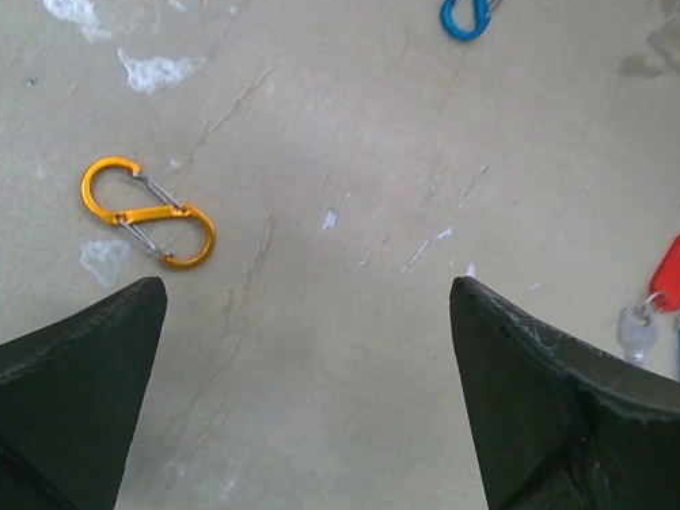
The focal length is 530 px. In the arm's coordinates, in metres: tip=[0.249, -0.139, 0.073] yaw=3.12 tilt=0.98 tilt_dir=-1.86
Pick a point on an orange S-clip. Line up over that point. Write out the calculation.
Orange S-clip: pixel (130, 217)
Where the gripper would land: (256, 280)
Gap right in the picture ≈ -0.046 m
Gap up in the picture ≈ 0.022 m
Picture right, in the arm's axes = (cos(yaw), sin(yaw)) = (cos(3.12), sin(3.12)) = (-1.000, 0.022)
Picture up, in the arm's axes = (-sin(yaw), cos(yaw)) = (-0.022, -1.000)
Move = gap right × picture right + gap up × picture up = -0.046 × (-1.000, 0.022) + 0.022 × (-0.022, -1.000) = (0.046, -0.023) m
Target = tip + move = (0.249, -0.139) + (0.046, -0.023) = (0.295, -0.162) m
Length of the move = √(0.046² + (-0.023)²) = 0.051 m
Lined up to begin with (within 0.02 m)? 0.051 ≥ 0.02, so no
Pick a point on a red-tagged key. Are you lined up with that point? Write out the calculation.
Red-tagged key: pixel (673, 278)
Where the gripper would land: (256, 280)
Gap right in the picture ≈ 0.223 m
Gap up in the picture ≈ -0.004 m
Picture right, in the arm's axes = (cos(yaw), sin(yaw)) = (cos(3.12), sin(3.12)) = (-1.000, 0.022)
Picture up, in the arm's axes = (-sin(yaw), cos(yaw)) = (-0.022, -1.000)
Move = gap right × picture right + gap up × picture up = 0.223 × (-1.000, 0.022) + (-0.004) × (-0.022, -1.000) = (-0.223, 0.009) m
Target = tip + move = (0.249, -0.139) + (-0.223, 0.009) = (0.026, -0.130) m
Length of the move = √((-0.223)² + 0.009²) = 0.223 m
Lined up (within 0.02 m)? 0.223 ≥ 0.02, so no
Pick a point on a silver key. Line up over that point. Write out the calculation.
Silver key: pixel (637, 324)
Where the gripper would land: (256, 280)
Gap right in the picture ≈ 0.200 m
Gap up in the picture ≈ -0.028 m
Picture right, in the arm's axes = (cos(yaw), sin(yaw)) = (cos(3.12), sin(3.12)) = (-1.000, 0.022)
Picture up, in the arm's axes = (-sin(yaw), cos(yaw)) = (-0.022, -1.000)
Move = gap right × picture right + gap up × picture up = 0.200 × (-1.000, 0.022) + (-0.028) × (-0.022, -1.000) = (-0.199, 0.032) m
Target = tip + move = (0.249, -0.139) + (-0.199, 0.032) = (0.050, -0.107) m
Length of the move = √((-0.199)² + 0.032²) = 0.202 m
Lined up to begin with (within 0.02 m)? 0.202 ≥ 0.02, so no
